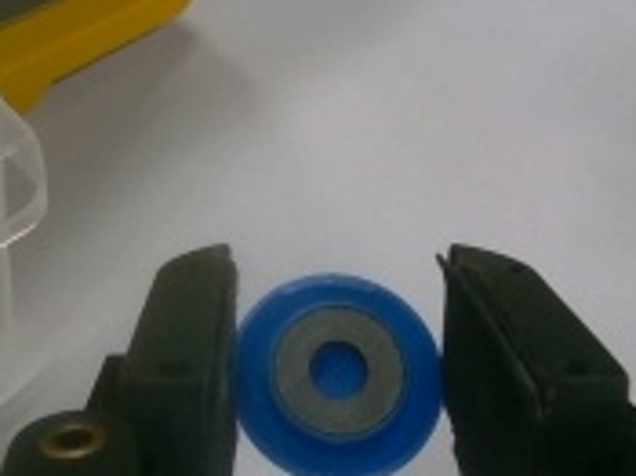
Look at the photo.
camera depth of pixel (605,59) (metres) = 0.347
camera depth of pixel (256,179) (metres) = 0.260
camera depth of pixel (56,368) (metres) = 0.205
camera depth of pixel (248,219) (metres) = 0.250
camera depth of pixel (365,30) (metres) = 0.319
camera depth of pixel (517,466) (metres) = 0.077
